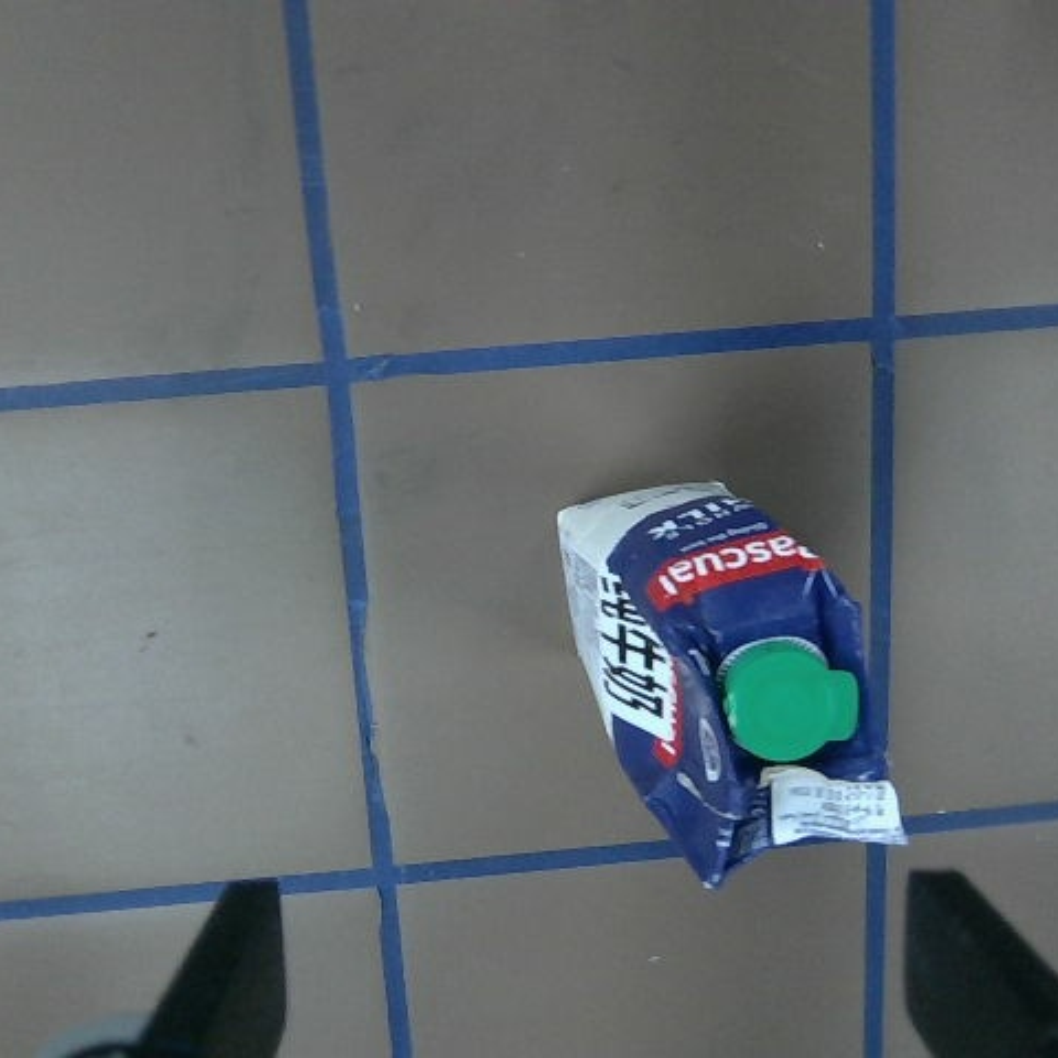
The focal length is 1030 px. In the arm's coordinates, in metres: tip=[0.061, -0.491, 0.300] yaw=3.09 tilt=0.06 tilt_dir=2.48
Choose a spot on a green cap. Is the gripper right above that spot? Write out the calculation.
Green cap: at (787, 704)
Going straight down, the gripper lands at: (507, 561)
Offset right in the picture ~ 0.066 m
Offset up in the picture ~ -0.007 m
Picture right, in the arm's axes = (cos(yaw), sin(yaw)) = (cos(3.09), sin(3.09)) = (-0.999, 0.052)
Picture up, in the arm's axes = (-sin(yaw), cos(yaw)) = (-0.052, -0.999)
Move = offset right * picture right + offset up * picture up = 0.066 * (-0.999, 0.052) + (-0.007) * (-0.052, -0.999) = (-0.066, 0.010) m
Target = tip + move = (0.061, -0.491) + (-0.066, 0.010) = (-0.005, -0.481) m
Distance to move = sqrt((-0.066)**2 + 0.010**2) = 0.067 m
Lined up (within 0.02 m)? 0.067 >= 0.02, so no
